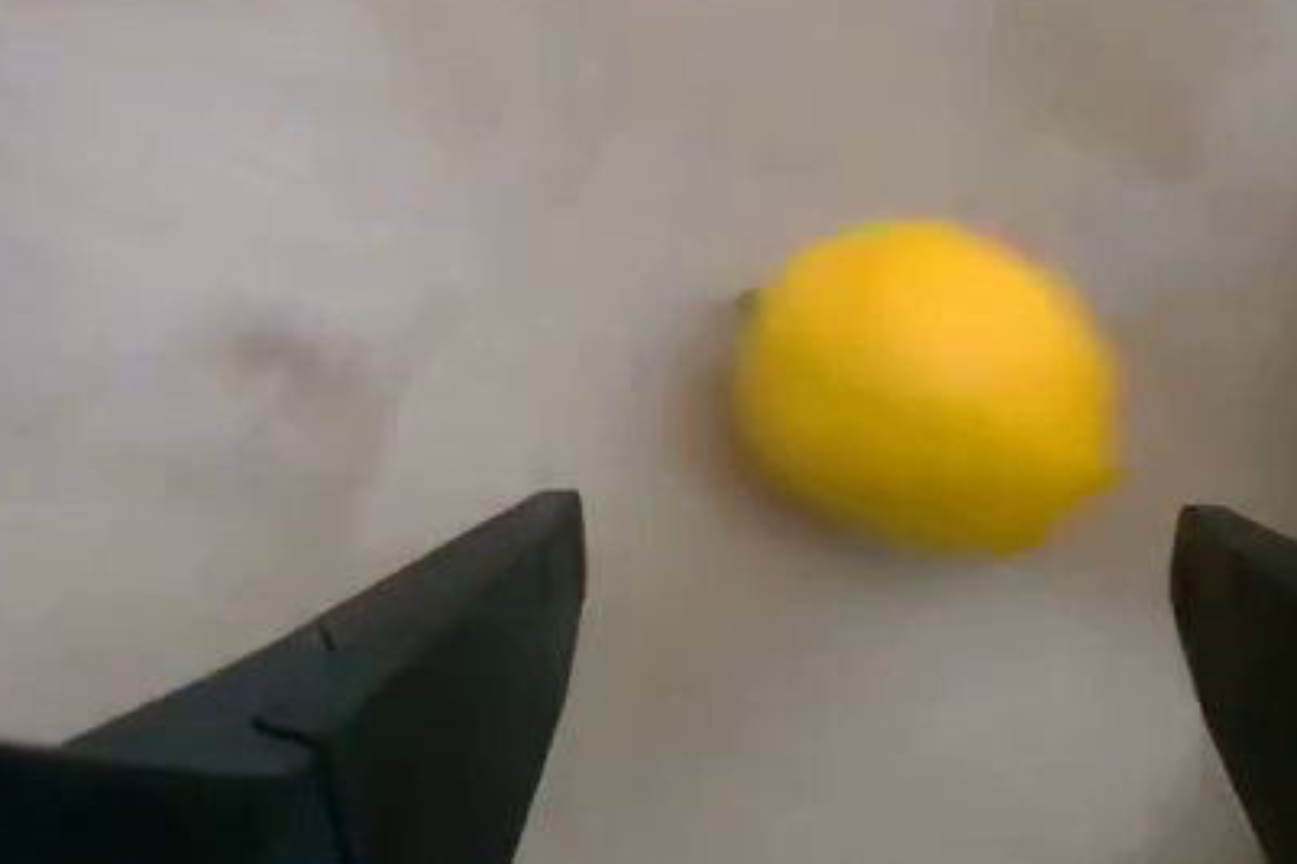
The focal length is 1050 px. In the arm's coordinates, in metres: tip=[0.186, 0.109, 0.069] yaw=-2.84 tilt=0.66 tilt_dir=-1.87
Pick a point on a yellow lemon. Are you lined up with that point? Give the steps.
Yellow lemon: at (926, 373)
Where the gripper would land if lowered vertically: (645, 534)
Gap right in the picture: about 0.033 m
Gap up in the picture: about 0.026 m
Picture right, in the arm's axes = (cos(yaw), sin(yaw)) = (cos(-2.84), sin(-2.84)) = (-0.955, -0.297)
Picture up, in the arm's axes = (-sin(yaw), cos(yaw)) = (0.297, -0.955)
Move = gap right * picture right + gap up * picture up = 0.033 * (-0.955, -0.297) + 0.026 * (0.297, -0.955) = (-0.024, -0.035) m
Target = tip + move = (0.186, 0.109) + (-0.024, -0.035) = (0.162, 0.074) m
Length of the move = sqrt((-0.024)^2 + (-0.035)^2) = 0.042 m
Lined up (within 0.02 m)? 0.042 >= 0.02, so no
